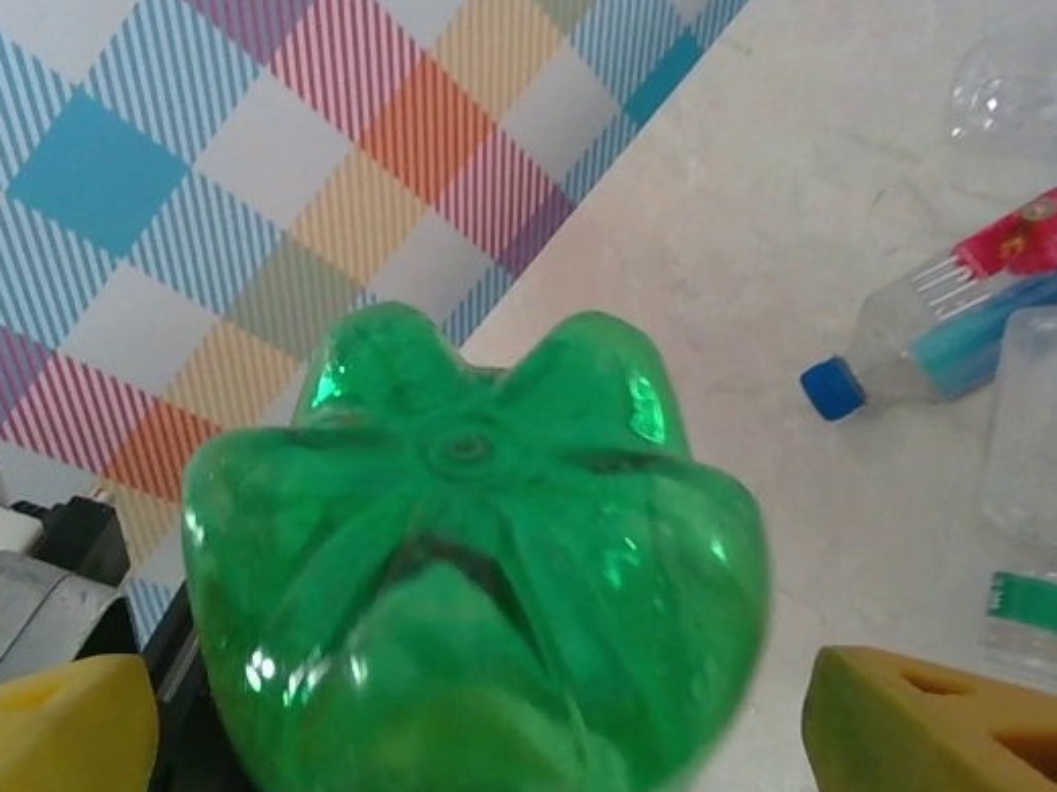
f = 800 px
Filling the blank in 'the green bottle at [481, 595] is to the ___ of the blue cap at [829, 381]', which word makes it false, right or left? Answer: right
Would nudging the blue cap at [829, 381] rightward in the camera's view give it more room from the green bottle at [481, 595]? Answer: yes
